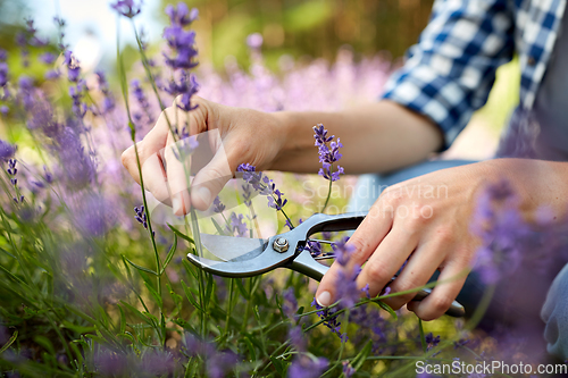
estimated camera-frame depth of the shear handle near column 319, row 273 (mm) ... 335
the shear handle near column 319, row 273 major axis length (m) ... 0.127
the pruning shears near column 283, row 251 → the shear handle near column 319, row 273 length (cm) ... 3.1
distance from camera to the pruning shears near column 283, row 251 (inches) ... 13.6
